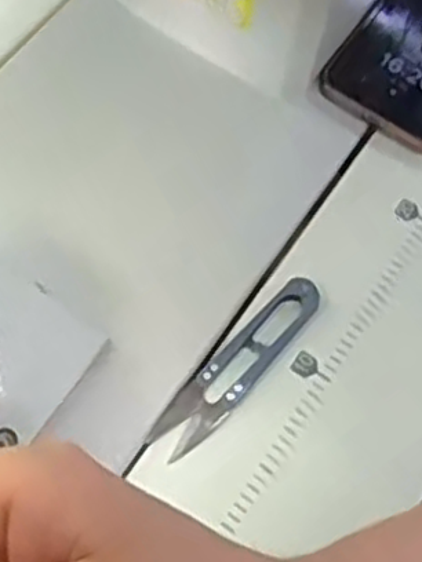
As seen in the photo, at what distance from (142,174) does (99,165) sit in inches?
0.89

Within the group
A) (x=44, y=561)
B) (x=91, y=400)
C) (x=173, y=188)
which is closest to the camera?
(x=44, y=561)

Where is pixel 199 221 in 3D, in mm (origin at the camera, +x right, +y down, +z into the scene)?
(-6, -31, 449)

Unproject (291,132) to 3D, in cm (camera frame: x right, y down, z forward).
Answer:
(4.3, -7.9, 46.3)

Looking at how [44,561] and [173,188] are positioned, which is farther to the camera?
[173,188]

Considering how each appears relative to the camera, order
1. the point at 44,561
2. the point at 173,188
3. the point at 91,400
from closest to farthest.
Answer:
the point at 44,561 < the point at 91,400 < the point at 173,188

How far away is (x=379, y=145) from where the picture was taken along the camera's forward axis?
0.463m

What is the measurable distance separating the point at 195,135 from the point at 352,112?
86 mm

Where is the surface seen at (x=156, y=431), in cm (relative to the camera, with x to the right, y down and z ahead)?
(-2.4, 6.7, 40.8)

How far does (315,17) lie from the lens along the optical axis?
404 millimetres

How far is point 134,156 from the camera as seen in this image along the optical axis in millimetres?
462

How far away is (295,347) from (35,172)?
15.9 cm

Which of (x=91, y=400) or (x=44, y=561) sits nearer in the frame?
(x=44, y=561)

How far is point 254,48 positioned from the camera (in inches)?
17.43

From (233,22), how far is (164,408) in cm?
19.1

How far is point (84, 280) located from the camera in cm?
43.7

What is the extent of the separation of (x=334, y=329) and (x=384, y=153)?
0.339 feet

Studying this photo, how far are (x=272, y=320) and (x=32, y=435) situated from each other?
0.120m

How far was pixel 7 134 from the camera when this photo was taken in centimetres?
45.2

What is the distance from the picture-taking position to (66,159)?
457mm

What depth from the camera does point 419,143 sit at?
45.9 centimetres

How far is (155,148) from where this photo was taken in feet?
1.521

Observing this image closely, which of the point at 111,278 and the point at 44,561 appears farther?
the point at 111,278
